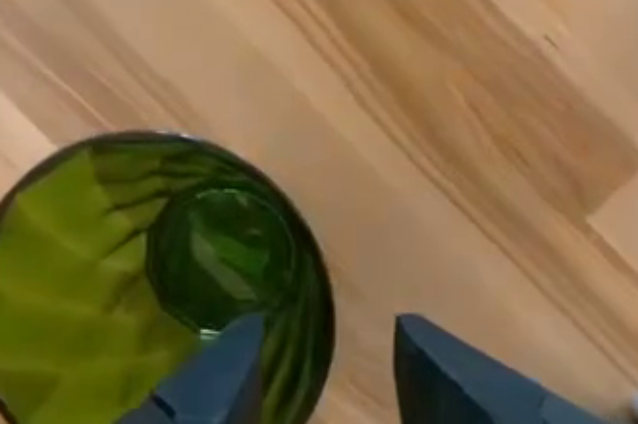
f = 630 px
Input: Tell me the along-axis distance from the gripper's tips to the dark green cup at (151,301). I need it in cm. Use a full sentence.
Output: Looking down the gripper's axis, the fingertips are behind the dark green cup at (151,301) by 13.7 cm.
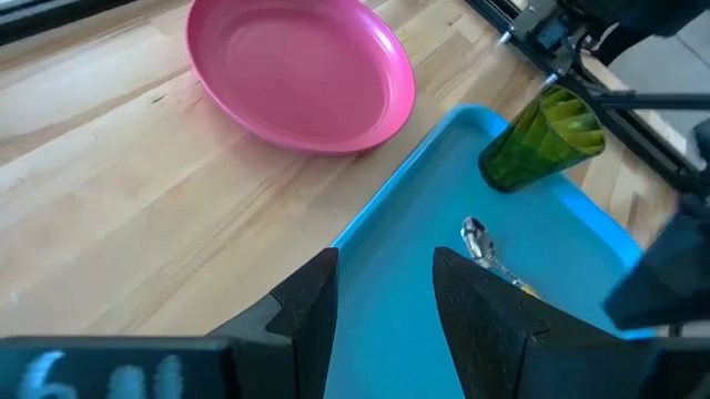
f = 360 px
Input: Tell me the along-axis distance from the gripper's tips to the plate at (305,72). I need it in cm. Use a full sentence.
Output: Looking down the gripper's axis, the fingertips are behind the plate at (305,72) by 33.9 cm.
